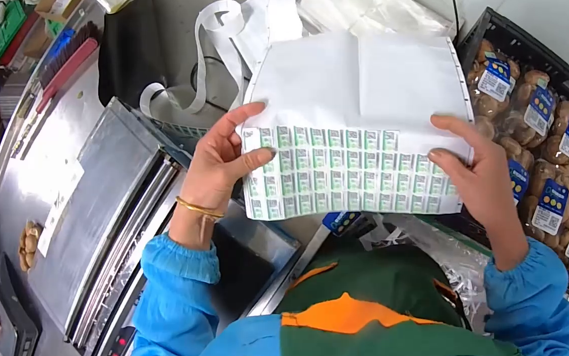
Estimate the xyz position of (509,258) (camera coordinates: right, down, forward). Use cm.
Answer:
(24.5, 9.2, 26.8)

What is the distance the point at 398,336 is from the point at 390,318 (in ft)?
0.106

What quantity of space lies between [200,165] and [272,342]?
7.88 inches

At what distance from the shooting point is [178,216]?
34.1 centimetres

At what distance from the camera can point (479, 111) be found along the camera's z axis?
1.543 ft

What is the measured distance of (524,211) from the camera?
18.17 inches

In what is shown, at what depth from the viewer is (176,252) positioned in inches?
13.27

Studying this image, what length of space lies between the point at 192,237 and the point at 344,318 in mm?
200

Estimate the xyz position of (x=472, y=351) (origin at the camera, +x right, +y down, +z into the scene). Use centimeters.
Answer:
(14.6, 14.3, 18.6)

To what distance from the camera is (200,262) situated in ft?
1.157

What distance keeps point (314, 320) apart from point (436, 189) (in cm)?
21.0

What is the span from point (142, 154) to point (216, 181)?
0.234 meters

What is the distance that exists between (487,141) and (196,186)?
313mm

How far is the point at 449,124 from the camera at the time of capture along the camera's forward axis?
0.292 metres

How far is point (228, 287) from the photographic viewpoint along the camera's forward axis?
0.507m

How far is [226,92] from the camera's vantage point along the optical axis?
2.157 ft

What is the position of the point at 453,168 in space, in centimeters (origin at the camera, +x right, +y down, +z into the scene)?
(17.7, -1.0, 29.0)

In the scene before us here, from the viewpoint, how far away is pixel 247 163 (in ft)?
1.127
